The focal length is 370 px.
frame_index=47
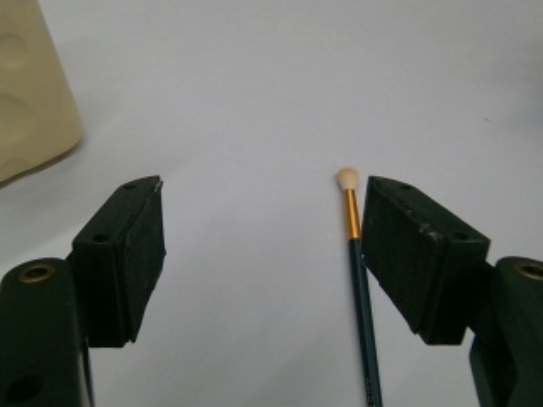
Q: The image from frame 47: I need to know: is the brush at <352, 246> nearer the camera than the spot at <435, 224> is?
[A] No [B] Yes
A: A
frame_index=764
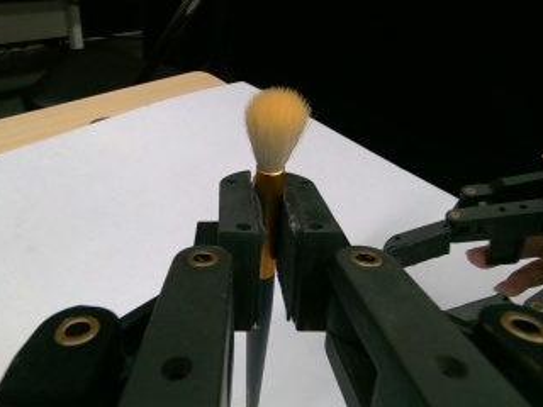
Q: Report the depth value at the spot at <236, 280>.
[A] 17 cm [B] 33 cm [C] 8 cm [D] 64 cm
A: C
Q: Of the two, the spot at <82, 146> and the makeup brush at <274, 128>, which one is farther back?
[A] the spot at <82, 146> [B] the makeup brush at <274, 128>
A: A
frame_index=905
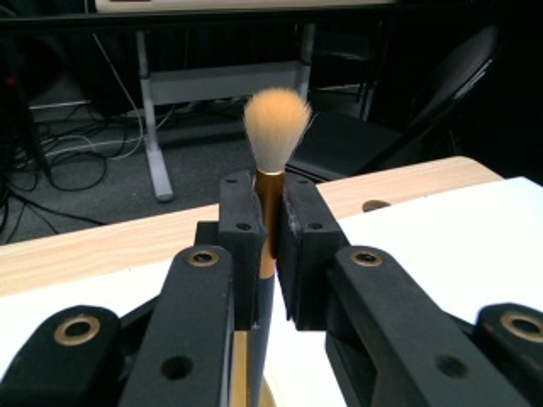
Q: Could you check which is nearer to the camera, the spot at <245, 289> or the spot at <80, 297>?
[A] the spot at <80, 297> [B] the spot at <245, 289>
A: B
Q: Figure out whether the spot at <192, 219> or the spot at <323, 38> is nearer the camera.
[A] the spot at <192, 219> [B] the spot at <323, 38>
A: A
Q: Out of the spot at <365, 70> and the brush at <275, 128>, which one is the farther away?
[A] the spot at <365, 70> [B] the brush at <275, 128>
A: A
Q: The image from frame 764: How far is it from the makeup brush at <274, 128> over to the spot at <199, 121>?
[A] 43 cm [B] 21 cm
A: A
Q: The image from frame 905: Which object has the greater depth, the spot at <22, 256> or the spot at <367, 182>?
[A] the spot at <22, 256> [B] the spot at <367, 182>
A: B
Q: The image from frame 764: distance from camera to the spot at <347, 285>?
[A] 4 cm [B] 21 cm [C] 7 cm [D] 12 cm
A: C
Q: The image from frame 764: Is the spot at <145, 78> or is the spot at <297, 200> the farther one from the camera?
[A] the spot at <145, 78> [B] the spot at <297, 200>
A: A
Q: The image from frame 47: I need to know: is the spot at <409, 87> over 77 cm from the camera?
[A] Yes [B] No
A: B
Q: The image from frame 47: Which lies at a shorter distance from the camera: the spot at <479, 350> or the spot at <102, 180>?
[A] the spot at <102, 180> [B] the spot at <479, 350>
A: B
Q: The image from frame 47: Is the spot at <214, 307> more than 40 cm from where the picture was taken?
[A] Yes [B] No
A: B
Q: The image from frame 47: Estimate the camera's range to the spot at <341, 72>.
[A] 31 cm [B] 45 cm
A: A
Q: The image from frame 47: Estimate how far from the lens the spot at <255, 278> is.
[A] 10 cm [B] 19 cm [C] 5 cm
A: B
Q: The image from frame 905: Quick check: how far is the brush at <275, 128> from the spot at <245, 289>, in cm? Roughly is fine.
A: 4 cm
